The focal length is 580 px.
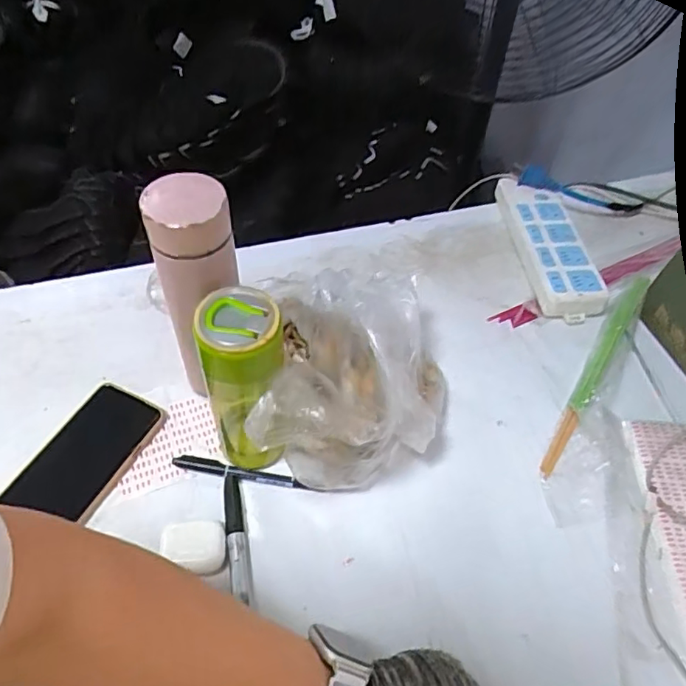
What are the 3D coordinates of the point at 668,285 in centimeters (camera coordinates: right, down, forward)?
(35.5, -6.3, 63.5)

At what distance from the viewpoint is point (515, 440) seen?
0.582 metres

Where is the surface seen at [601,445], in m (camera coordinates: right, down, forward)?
(0.256, 0.102, 0.577)

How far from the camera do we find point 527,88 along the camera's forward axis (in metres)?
1.010

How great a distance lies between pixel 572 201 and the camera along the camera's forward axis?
2.718 ft

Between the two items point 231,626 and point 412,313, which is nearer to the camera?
point 231,626

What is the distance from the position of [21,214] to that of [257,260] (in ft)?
2.632

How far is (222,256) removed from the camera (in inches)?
17.86

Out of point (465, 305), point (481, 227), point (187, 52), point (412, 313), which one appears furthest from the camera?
point (187, 52)

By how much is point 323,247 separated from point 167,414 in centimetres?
30.2

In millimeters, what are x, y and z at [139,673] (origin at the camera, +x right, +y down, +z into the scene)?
(-105, 170, 301)

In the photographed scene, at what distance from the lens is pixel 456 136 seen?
1.437 meters

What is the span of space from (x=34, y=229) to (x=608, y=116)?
49.00 inches

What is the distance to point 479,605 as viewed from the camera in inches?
19.19

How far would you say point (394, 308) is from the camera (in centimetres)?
55.6

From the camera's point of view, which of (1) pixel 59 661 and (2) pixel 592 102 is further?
(2) pixel 592 102

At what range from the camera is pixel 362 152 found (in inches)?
61.58

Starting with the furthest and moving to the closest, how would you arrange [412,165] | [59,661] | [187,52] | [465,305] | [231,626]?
[412,165] → [187,52] → [465,305] → [231,626] → [59,661]

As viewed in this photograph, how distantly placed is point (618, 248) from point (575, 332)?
18.1 cm

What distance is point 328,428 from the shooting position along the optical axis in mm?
429

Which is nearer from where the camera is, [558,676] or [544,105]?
[558,676]

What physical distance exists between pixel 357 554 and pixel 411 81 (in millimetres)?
1139

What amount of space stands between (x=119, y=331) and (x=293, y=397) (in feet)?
0.925
